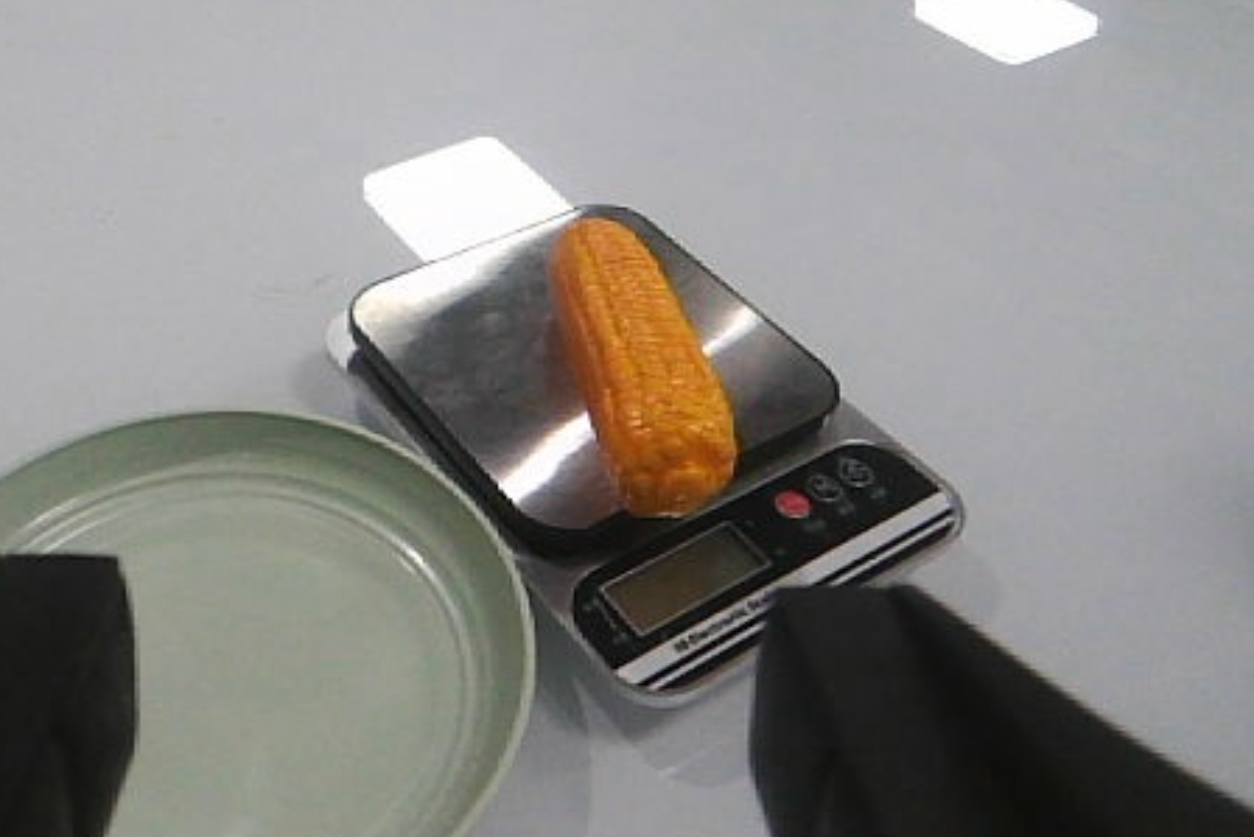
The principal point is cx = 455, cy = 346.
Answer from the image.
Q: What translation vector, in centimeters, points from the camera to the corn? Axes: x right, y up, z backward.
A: (6.1, -1.5, -41.6)
